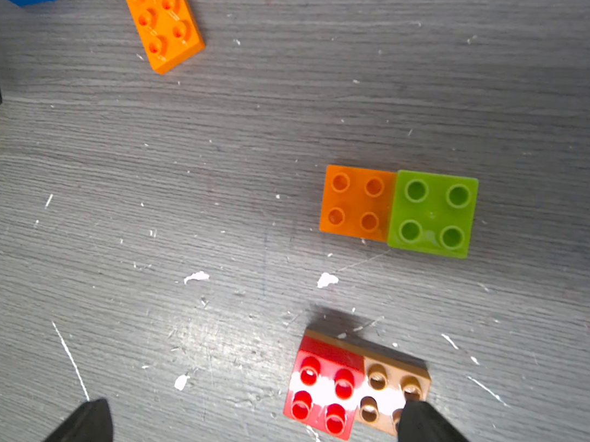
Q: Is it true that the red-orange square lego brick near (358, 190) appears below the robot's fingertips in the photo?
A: no
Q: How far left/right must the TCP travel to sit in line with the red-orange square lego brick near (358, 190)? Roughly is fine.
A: right by 4 centimetres
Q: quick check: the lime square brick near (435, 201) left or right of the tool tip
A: right
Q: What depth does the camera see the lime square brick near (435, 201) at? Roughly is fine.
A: 15 centimetres
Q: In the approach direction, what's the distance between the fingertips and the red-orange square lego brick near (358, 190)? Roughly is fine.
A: 10 centimetres
